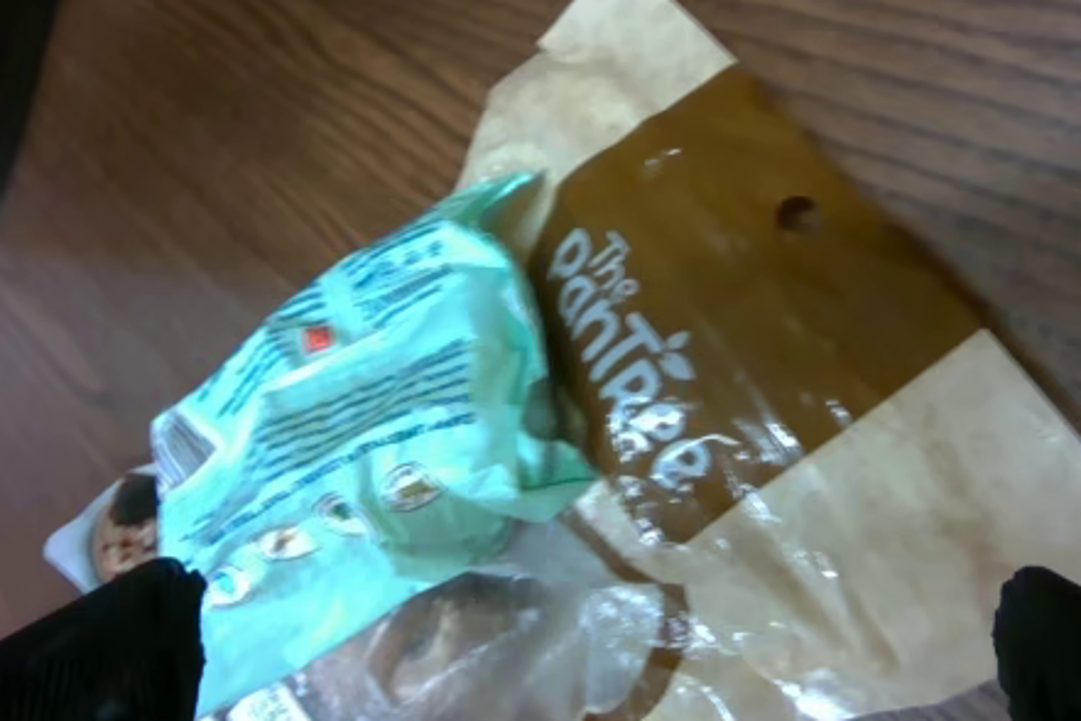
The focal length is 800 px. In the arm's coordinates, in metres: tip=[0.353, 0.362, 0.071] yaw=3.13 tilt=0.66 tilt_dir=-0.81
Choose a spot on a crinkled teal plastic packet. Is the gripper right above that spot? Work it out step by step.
Crinkled teal plastic packet: pixel (356, 462)
Going straight down, the gripper lands at: (748, 523)
Error right in the image ≈ -0.058 m
Error up in the image ≈ 0.010 m
Image right, in the arm's axes = (cos(yaw), sin(yaw)) = (cos(3.13), sin(3.13)) = (-1.000, 0.012)
Image up, in the arm's axes = (-sin(yaw), cos(yaw)) = (-0.012, -1.000)
Move = error right × image right + error up × image up = -0.058 × (-1.000, 0.012) + 0.010 × (-0.012, -1.000) = (0.058, -0.011) m
Goal = tip + move = (0.353, 0.362) + (0.058, -0.011) = (0.411, 0.351) m
Length of the move = √(0.058² + (-0.011)²) = 0.059 m
Lined up (within 0.02 m)? 0.059 ≥ 0.02, so no
